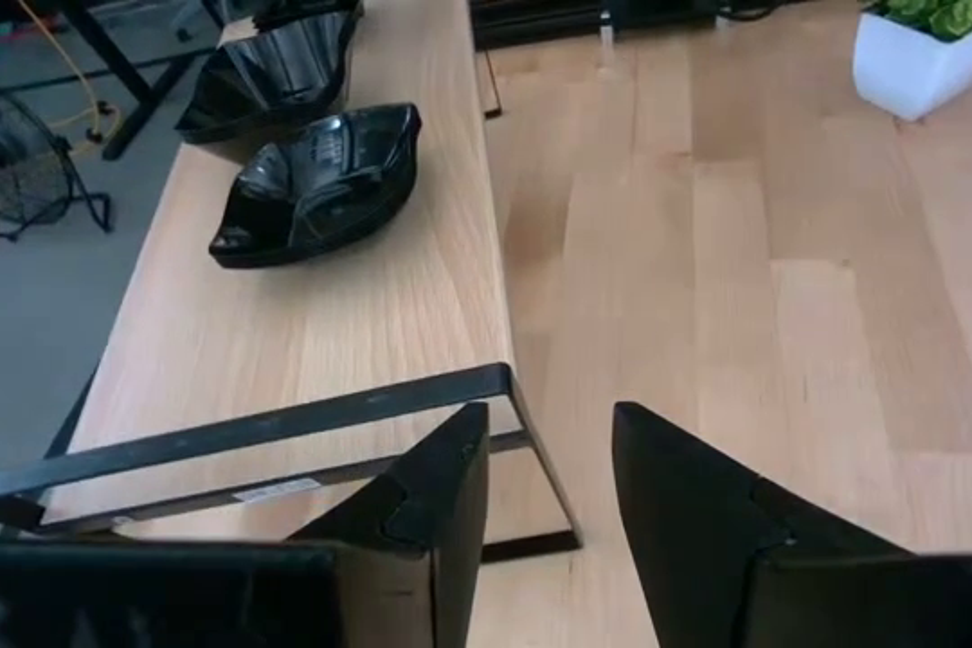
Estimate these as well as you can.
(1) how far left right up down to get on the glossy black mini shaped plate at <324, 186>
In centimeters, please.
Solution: 8.4 cm left / 2.7 cm up
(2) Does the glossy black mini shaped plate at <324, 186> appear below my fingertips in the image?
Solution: no
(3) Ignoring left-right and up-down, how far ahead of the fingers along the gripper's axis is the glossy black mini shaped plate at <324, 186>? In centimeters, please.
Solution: around 17.4 cm
